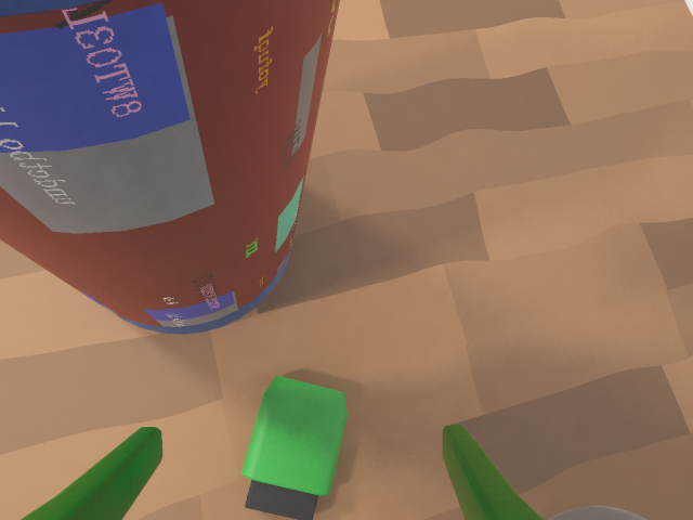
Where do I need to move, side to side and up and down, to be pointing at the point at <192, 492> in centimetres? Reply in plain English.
The end effector points straight at the point at <192, 492> after shifting 3.5 cm to the left and 3.0 cm down.
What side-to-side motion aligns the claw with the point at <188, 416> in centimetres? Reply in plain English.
To line the gripper up with the point at <188, 416>, it needs to move 3.7 cm to the left.
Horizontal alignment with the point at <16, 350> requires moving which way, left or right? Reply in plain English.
For alignment with the point at <16, 350>, the direction of travel is left.
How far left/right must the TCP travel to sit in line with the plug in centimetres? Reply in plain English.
For the fingers to line up with the plug, the hand should shift 0.5 cm to the left.
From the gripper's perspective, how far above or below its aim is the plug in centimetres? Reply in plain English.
For the arm to point straight at the plug, its up/down shift in the gripper's own frame is 1.6 cm down.
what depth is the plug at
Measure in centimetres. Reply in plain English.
The image puts the plug at a depth of 13.9 cm.
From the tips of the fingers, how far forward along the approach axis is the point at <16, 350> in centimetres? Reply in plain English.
The point at <16, 350> lies ahead of the gripper tips, along the gripper axis, by 3.8 cm.
